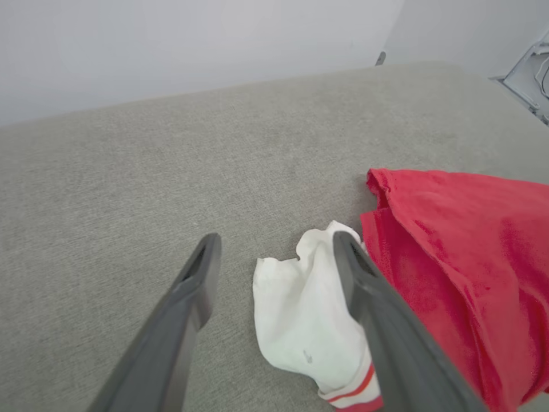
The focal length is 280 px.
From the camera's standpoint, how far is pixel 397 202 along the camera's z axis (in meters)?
0.228

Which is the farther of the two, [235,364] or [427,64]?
[427,64]

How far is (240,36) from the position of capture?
44.8 centimetres

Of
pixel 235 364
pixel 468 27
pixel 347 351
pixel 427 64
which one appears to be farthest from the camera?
pixel 468 27

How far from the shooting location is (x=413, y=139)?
348 mm

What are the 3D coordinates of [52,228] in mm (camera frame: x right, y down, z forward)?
(-174, 17, 219)

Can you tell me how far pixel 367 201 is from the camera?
27.7cm

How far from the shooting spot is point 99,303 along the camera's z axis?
19.5cm

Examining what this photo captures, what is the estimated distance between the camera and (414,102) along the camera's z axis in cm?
40.7

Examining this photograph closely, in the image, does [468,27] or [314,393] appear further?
[468,27]

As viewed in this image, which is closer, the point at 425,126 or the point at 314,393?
the point at 314,393

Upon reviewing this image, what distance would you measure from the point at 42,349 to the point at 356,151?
1.045 feet

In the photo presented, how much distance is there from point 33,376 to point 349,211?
0.260 metres

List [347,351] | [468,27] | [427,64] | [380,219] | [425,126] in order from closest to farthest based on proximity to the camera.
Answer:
[347,351], [380,219], [425,126], [427,64], [468,27]

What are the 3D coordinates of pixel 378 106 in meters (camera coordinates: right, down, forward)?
(0.144, -0.138, 0.382)

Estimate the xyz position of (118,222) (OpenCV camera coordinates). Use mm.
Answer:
(-127, 14, 228)

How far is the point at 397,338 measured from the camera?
0.063 metres

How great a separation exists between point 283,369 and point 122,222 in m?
0.165

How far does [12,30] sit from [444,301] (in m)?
0.498

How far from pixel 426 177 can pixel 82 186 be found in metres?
0.310

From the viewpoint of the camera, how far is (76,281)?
0.200m

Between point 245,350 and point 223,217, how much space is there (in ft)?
0.344

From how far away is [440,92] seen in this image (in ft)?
1.460
